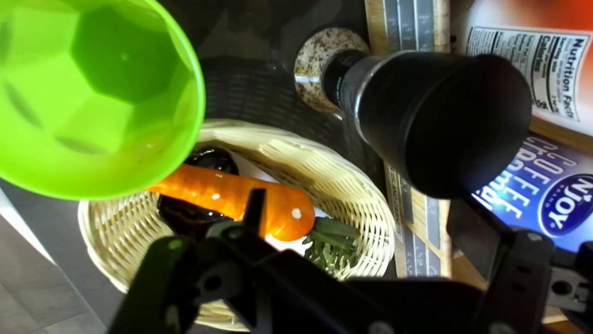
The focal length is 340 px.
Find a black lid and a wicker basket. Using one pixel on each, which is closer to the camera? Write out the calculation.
Black lid: pixel (445, 105), depth: about 12.9 cm
Wicker basket: pixel (122, 225), depth: about 23.7 cm
Comparison: 12.9 < 23.7
Closer to the camera: black lid
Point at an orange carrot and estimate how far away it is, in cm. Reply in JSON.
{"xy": [213, 189], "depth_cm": 21.9}
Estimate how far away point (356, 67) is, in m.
0.191
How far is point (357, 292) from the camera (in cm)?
8.1
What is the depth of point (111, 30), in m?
0.209
